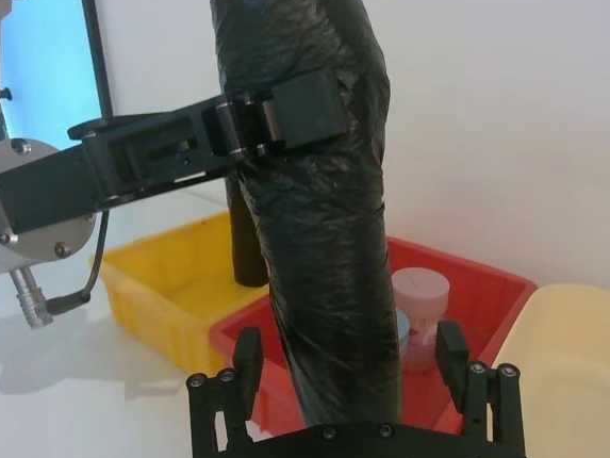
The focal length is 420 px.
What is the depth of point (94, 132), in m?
0.128
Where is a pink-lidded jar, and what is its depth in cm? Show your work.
Position in the image: (422, 289)
Opposite edges: (419, 269), (431, 367)
Size in the image = sqrt((431 - 419)^2 + (367 - 269)^2) = 99 px
Physical size ≈ 8.6 cm
Distance from the camera = focal length * physical size / size in the image = 420 * 8.6 / 99 = 36.5 cm
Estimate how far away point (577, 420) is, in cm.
32.8
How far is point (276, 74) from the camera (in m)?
0.127
